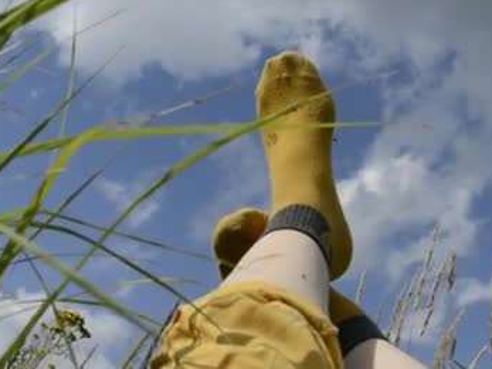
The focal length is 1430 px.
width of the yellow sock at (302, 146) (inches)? 3.0 inches.
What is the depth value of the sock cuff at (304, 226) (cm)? 142.1 centimetres.
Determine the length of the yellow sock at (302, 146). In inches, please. 10.5 inches.
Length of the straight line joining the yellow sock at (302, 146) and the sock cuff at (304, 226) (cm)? 25.3 centimetres.
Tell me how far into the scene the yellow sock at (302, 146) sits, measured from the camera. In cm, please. 166.3 centimetres.
